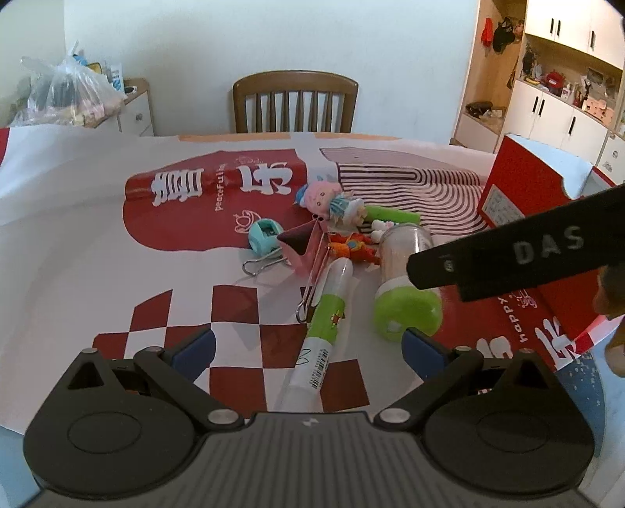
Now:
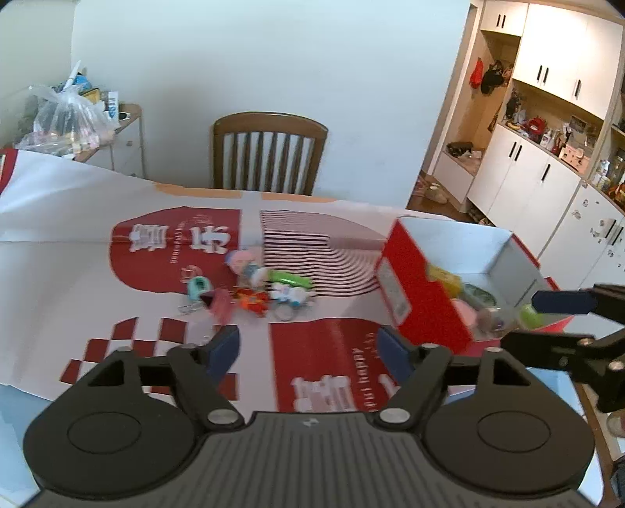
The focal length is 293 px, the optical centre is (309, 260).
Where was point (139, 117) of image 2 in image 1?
[147, 91]
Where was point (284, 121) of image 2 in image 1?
[310, 78]
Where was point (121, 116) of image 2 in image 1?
[127, 90]
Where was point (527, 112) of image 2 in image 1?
[543, 67]
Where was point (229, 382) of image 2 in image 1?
[349, 376]
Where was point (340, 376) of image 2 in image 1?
[496, 339]
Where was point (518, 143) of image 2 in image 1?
[540, 98]
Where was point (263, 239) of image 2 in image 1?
[338, 172]
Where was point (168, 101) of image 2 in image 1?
[178, 70]
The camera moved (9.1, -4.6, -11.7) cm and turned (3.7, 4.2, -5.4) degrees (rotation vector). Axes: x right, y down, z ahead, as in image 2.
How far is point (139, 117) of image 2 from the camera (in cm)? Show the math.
Same point in image 1: (147, 91)
Lens distortion: too large to triangulate
Depth by eye: about 92.2 cm
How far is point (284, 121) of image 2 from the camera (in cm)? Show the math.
Same point in image 1: (310, 78)
Lens distortion: too large to triangulate
Depth by eye: about 107.1 cm
